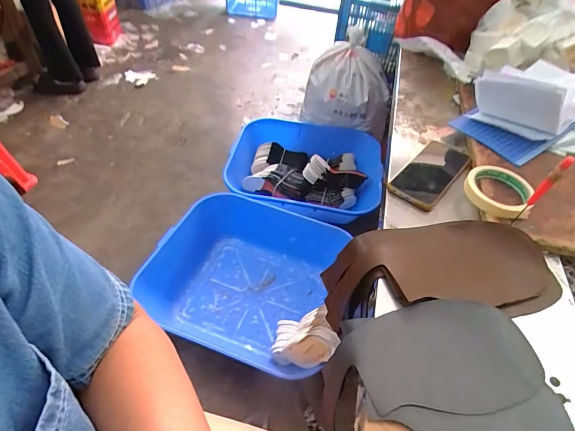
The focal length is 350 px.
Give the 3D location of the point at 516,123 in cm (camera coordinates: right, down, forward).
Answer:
(40.1, -16.0, 59.3)

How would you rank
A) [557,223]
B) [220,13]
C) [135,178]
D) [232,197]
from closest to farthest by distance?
[557,223] → [232,197] → [135,178] → [220,13]

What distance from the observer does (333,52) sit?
4.728ft

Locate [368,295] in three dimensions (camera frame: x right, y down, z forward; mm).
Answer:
(101, 100, 432)

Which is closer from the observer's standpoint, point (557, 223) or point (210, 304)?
point (557, 223)

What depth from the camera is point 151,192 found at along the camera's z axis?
1374 millimetres

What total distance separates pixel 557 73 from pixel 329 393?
697mm

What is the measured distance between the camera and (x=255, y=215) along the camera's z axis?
4.204 ft

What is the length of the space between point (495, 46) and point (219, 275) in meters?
1.02

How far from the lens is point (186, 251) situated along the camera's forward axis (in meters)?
1.25

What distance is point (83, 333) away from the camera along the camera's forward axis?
0.24 m

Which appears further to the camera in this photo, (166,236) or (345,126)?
(345,126)

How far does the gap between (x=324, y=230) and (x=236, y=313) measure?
40.1cm

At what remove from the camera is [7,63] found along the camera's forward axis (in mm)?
1760

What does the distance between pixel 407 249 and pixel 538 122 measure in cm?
36.0

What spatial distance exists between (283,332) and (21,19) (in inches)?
74.07

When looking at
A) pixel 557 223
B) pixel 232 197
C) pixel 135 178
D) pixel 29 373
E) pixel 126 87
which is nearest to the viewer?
pixel 29 373

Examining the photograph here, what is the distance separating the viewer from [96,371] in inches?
10.11

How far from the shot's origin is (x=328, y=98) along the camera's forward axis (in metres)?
1.51

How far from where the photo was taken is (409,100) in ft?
2.35

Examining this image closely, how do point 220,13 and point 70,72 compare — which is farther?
point 220,13

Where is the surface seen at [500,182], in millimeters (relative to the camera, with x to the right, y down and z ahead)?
(326, -51, 519)

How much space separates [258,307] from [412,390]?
0.87 m
